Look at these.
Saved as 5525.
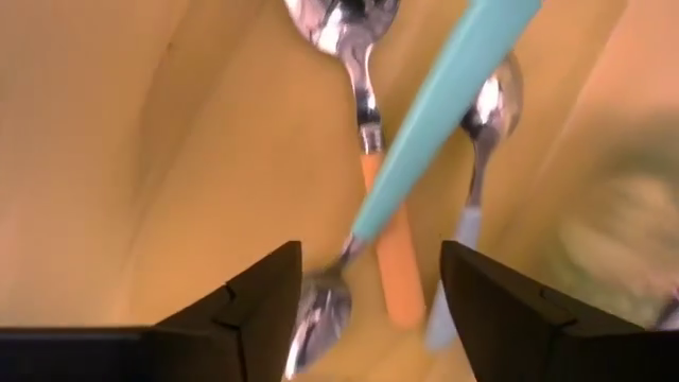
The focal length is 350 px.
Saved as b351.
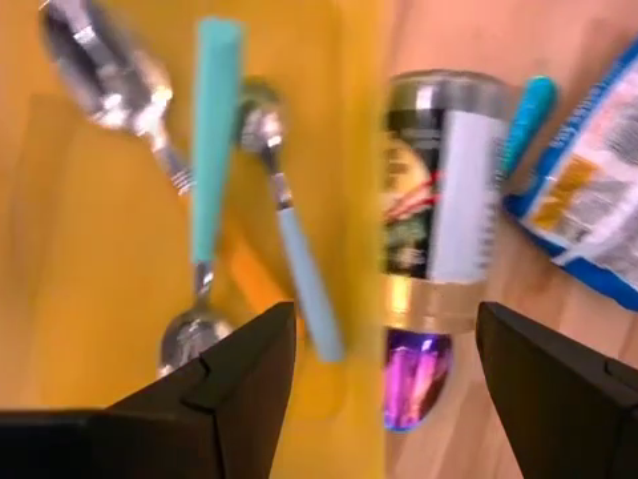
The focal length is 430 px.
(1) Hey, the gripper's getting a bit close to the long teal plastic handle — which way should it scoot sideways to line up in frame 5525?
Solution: right
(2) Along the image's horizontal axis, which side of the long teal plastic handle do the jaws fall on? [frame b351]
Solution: right
